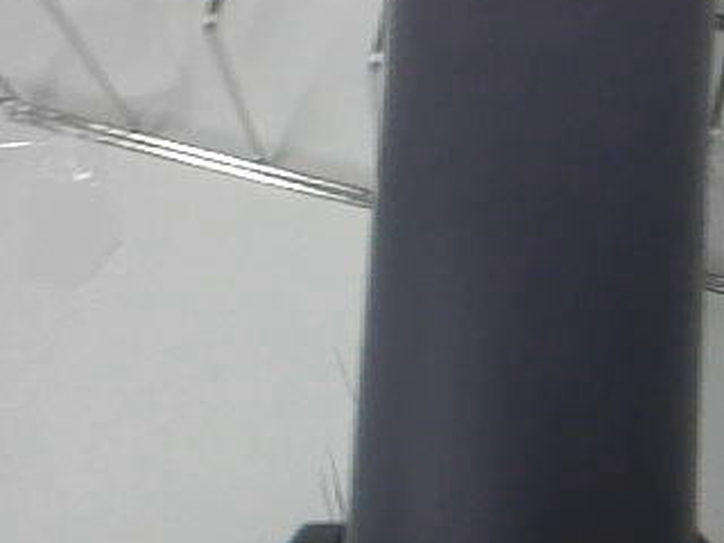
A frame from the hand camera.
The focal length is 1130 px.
Q1. Which is closer: the surface at (3, 127), the surface at (471, 254)?
A1. the surface at (471, 254)

Q2. Say how far the surface at (195, 143) is from the surface at (478, 521). In mm, please.
A2. 288 millimetres

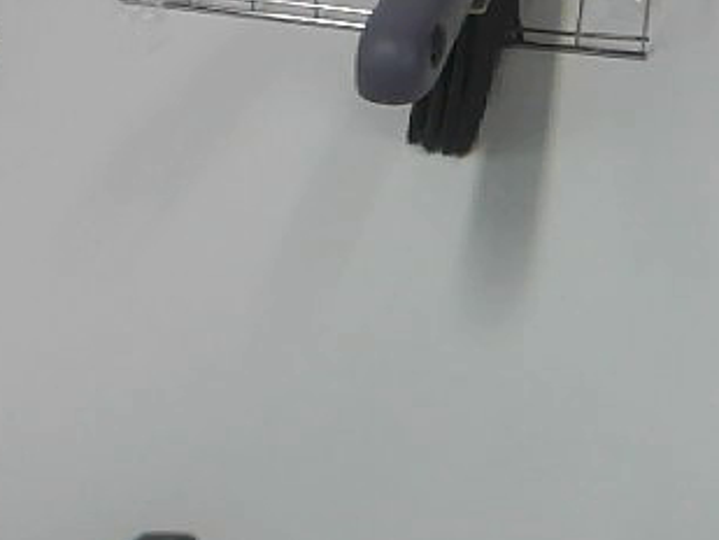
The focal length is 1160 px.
Q3. Which is closer: the surface at (410, 129), the surface at (38, 494)?
A3. the surface at (38, 494)

Q4. Say how far the surface at (38, 494) is from the surface at (410, 129). In mm, please.
A4. 250 millimetres

